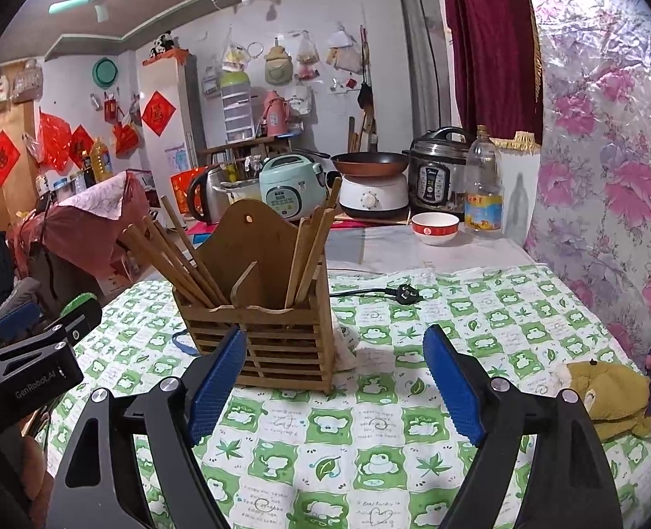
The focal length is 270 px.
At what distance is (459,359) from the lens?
0.09 m

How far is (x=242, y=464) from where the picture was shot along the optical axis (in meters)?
0.19

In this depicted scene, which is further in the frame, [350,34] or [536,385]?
[350,34]

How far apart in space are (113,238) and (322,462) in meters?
1.85

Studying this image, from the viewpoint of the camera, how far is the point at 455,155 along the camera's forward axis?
0.69 meters

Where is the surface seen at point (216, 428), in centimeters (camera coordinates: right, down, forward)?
(-11.5, 17.1, 22.4)

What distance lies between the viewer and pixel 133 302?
1.594 feet

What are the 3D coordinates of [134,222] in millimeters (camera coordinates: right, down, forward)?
(-1391, -291, 1570)

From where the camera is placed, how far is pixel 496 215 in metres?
0.57

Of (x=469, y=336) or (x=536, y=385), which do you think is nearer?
(x=536, y=385)

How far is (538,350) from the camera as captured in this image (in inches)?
9.81

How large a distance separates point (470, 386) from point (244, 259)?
24.1 cm

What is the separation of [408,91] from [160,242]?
219.2cm

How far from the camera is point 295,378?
261 millimetres

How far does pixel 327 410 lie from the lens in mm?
243

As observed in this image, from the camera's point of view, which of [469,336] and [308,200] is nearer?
[469,336]

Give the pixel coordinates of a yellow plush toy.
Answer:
(610,394)

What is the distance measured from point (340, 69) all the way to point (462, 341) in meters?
2.34
